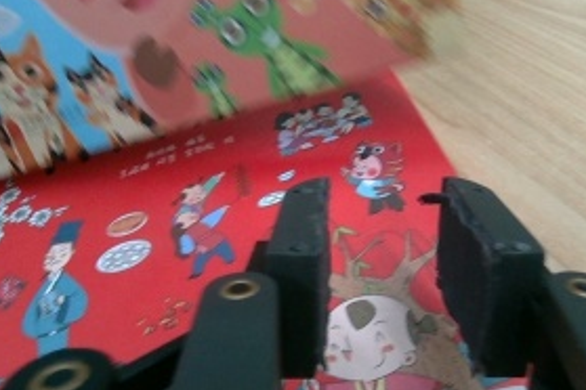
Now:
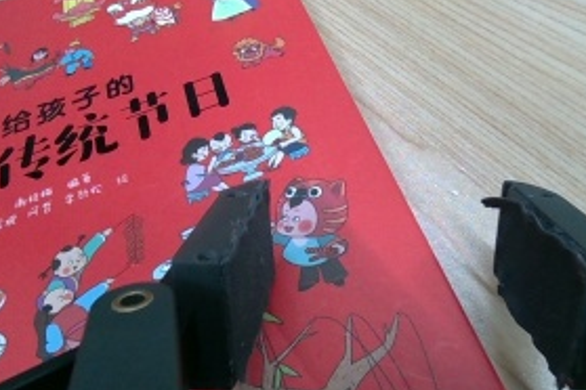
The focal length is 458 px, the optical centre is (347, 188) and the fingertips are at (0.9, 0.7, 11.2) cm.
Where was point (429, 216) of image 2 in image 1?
[463, 171]
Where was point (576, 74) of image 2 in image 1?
[574, 76]
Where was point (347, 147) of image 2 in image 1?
[401, 121]
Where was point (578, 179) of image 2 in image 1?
[576, 150]
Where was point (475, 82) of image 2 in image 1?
[496, 81]
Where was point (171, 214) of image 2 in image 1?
[269, 164]
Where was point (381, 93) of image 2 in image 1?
[423, 87]
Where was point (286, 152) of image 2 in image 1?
[355, 122]
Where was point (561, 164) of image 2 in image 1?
[563, 140]
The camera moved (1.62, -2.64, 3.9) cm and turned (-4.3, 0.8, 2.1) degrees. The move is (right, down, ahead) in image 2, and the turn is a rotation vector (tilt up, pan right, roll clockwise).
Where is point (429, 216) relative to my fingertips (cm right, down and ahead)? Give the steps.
Same point in image 1: (463, 171)
Lens distortion: small
Corrected for the turn = (463, 171) rotated by (4.3, -0.8, -2.1) degrees = (456, 132)
Parallax in y = 132 - 216 = -84 px
Pixels from centre = 132 - 188 = -56 px
Depth = (focal length * move down - pixels from centre * move ahead) / parallax = (458 * (-2.64) - (-56) * 3.9) / (-84) = (-1209.12 - (-218.4)) / (-84) = -990.72 / (-84) = 11.8 cm
Right of the camera = (x - centre x) * depth / focal length = (429 - 347) * 11.8 / 458 = 2.1 cm
Down from the camera = (y - centre y) * depth / focal length = (216 - 188) * 11.8 / 458 = 0.7 cm
Offset = (right, down, depth) - fingertips = (2.1, 0.7, 11.8) - (0.9, 0.7, 11.2) = (1.2, 0.0, 0.6) cm
Would the fingertips close on that exact spot? maybe
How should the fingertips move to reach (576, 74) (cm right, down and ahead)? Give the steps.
Same point in image 1: (574, 76)
Lens distortion: small
Corrected for the turn = (574, 76) rotated by (4.3, -0.8, -2.1) degrees = (566, 31)
Parallax in y = 31 - 74 = -43 px
Pixels from centre = 31 - 188 = -157 px
Depth = (focal length * move down - pixels from centre * move ahead) / parallax = (458 * (-2.64) - (-157) * 3.9) / (-43) = (-1209.12 - (-612.3)) / (-43) = -596.82 / (-43) = 13.9 cm
Right of the camera = (x - centre x) * depth / focal length = (576 - 347) * 13.9 / 458 = 7.0 cm
Down from the camera = (y - centre y) * depth / focal length = (74 - 188) * 13.9 / 458 = -3.5 cm
Offset = (right, down, depth) - fingertips = (7.0, -3.5, 13.9) - (0.9, 0.7, 11.2) = (6.1, -4.2, 2.7) cm
Would the fingertips close on that exact spot? no
